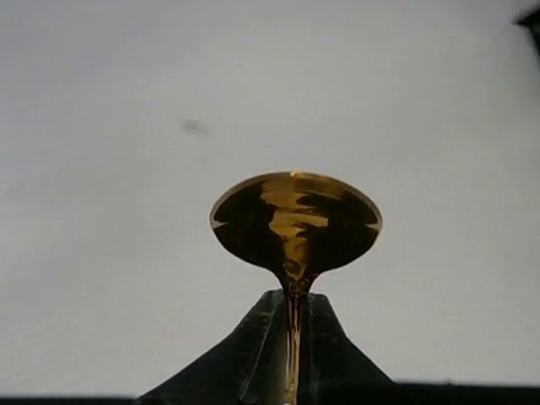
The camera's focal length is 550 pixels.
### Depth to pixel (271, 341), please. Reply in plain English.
I'd estimate 4.4 inches.

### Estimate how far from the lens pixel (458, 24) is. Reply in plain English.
22.7 inches.

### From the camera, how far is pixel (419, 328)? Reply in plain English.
About 18.5 inches from the camera.

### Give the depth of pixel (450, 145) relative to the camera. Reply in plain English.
I'd say 21.0 inches.

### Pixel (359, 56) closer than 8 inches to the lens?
no

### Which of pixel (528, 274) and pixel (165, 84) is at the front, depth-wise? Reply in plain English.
It looks like pixel (165, 84) is nearer.

